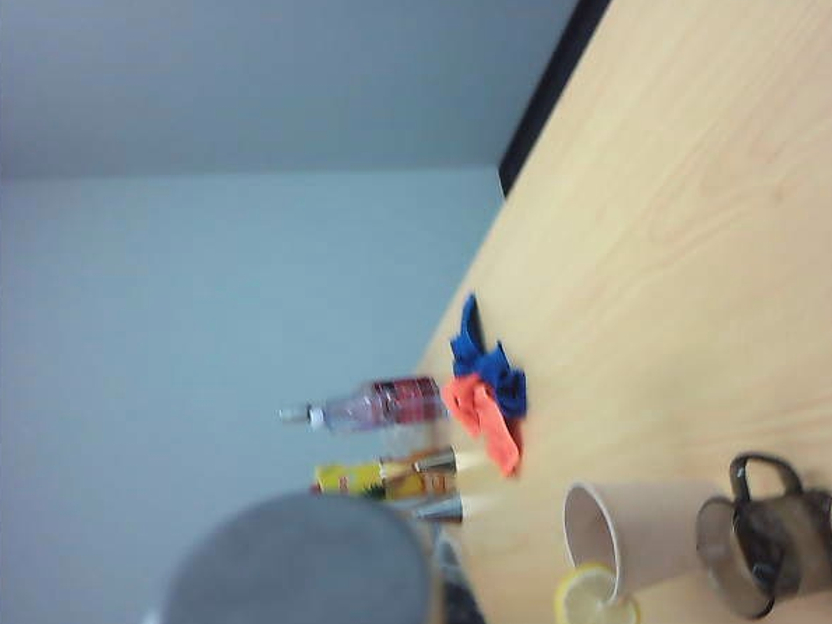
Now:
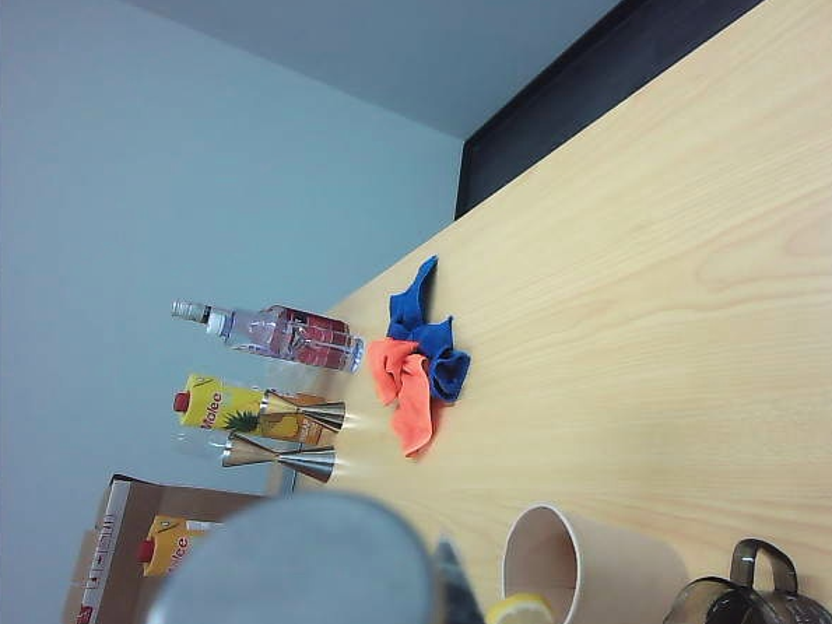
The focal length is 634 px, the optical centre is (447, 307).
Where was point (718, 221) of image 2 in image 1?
[650, 185]
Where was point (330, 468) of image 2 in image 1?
[460, 509]
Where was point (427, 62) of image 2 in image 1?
[431, 112]
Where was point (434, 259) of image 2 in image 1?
[472, 295]
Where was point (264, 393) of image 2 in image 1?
[381, 463]
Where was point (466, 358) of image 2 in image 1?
[520, 373]
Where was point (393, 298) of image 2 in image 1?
[452, 342]
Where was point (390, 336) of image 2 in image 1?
[457, 377]
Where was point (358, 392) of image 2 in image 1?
[458, 433]
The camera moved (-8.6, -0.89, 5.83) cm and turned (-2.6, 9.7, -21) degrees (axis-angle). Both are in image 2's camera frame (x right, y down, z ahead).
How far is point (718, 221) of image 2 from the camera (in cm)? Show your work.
In image 1: (650, 185)
Lens distortion: small
Corrected for the turn = (650, 185) rotated by (2.6, -9.7, 21) degrees = (574, 221)
Shift in x = 574 - 718 = -144 px
Pixels from centre = 574 - 447 = 127 px
Depth = (focal length * move right - pixels from centre * move ahead) / shift = (634 * (-8.6) - 127 * 5.83) / (-144) = (-5452.4 - 740.41) / (-144) = -6192.81 / (-144) = 43.0 cm
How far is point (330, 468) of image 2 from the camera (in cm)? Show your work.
In image 1: (460, 509)
Lens distortion: small
Corrected for the turn = (460, 509) rotated by (2.6, -9.7, 21) degrees = (286, 454)
Shift in x = 286 - 330 = -44 px
Pixels from centre = 286 - 447 = -161 px
Depth = (focal length * move right - pixels from centre * move ahead) / shift = (634 * (-8.6) - (-161) * 5.83) / (-44) = (-5452.4 - (-938.63)) / (-44) = -4513.77 / (-44) = 102.6 cm
